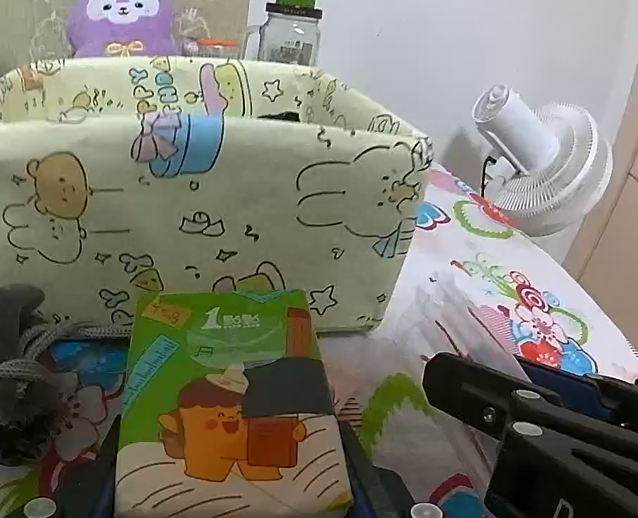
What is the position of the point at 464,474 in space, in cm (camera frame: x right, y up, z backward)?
(6.4, -8.4, -15.7)

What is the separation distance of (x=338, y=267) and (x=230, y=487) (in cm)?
11.1

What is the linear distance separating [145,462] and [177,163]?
0.091 metres

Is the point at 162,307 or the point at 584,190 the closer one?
the point at 162,307

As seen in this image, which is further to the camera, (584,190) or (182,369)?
(584,190)

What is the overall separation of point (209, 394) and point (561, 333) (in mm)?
251

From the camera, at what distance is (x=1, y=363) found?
104 millimetres

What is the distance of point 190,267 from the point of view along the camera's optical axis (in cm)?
15.7

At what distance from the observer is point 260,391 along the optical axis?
0.332ft

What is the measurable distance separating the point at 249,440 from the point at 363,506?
2.9 cm

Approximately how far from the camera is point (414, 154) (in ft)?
0.527

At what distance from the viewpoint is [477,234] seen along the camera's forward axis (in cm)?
35.0

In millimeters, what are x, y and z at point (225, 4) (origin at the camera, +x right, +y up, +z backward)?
(-120, 391, -574)

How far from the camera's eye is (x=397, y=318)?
9.12 inches

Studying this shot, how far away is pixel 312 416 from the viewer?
99mm

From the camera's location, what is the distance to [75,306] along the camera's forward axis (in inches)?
5.97

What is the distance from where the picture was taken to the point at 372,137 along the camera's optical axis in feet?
0.501

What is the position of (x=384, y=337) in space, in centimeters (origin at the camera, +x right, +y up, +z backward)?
(3.3, -3.8, -21.6)

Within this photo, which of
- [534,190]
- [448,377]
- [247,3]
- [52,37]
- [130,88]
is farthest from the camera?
[534,190]

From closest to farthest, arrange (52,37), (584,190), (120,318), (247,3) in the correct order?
(120,318) → (52,37) → (247,3) → (584,190)

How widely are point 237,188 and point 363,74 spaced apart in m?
0.668

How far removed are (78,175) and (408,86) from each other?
0.760 metres

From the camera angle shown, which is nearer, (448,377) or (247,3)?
(448,377)
